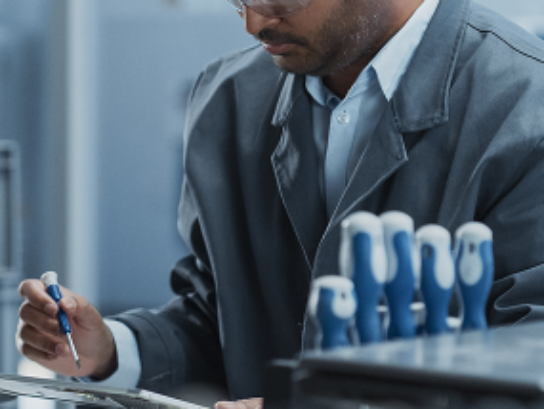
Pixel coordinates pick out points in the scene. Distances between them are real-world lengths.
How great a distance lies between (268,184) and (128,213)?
4294mm

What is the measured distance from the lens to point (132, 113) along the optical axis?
21.8 feet

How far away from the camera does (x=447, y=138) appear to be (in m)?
2.18

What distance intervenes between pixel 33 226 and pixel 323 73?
13.8 ft

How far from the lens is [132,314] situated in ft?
7.59

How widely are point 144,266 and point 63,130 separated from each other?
90 centimetres

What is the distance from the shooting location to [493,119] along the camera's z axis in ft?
7.11

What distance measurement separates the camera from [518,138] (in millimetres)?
2110

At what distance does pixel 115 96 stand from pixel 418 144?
4540 millimetres

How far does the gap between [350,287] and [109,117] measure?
5.32 m

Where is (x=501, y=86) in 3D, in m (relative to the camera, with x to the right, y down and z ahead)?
(0.25, -0.13, 2.19)

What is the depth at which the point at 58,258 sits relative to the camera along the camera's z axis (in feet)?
19.4

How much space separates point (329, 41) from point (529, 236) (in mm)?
339

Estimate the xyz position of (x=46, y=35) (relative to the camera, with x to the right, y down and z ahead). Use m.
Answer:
(-0.75, -0.56, 6.36)

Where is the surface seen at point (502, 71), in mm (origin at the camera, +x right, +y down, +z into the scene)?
(257, -149, 2211)

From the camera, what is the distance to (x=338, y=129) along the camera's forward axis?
2.29m

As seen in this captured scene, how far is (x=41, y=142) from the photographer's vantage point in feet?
21.2

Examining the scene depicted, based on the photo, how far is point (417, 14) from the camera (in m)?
2.29
